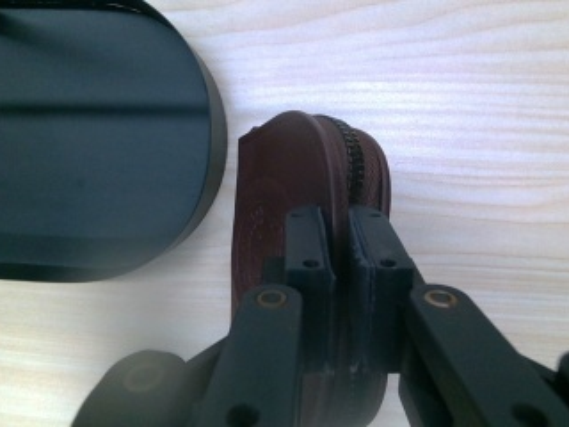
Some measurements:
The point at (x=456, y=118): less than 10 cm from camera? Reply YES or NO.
NO
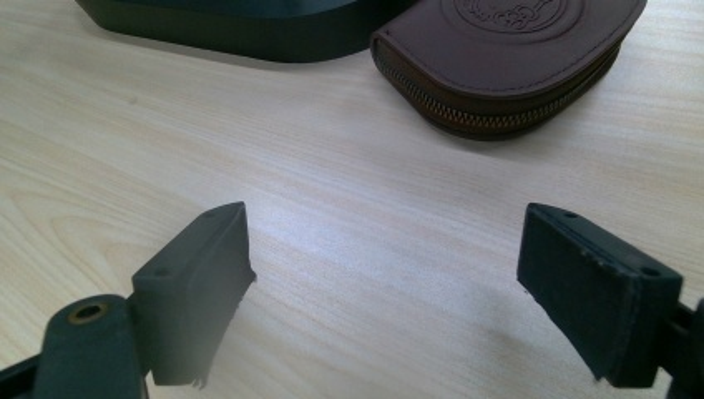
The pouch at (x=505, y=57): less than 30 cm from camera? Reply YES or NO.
YES
